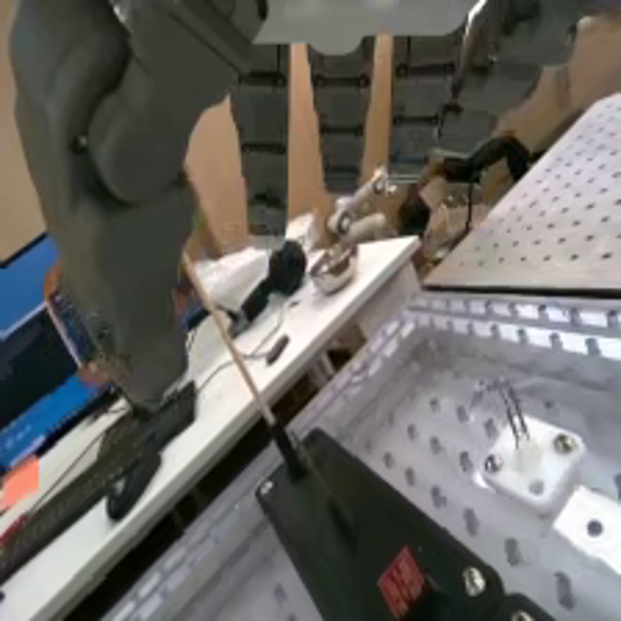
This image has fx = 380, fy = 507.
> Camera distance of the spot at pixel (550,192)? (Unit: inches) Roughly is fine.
17 inches
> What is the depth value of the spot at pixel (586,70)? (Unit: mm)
2609 millimeters
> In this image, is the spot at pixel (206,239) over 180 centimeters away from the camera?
yes
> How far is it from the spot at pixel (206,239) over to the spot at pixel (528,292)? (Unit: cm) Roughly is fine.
251 centimeters
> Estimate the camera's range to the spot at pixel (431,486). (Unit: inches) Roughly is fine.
9 inches
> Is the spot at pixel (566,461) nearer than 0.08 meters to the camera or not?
no
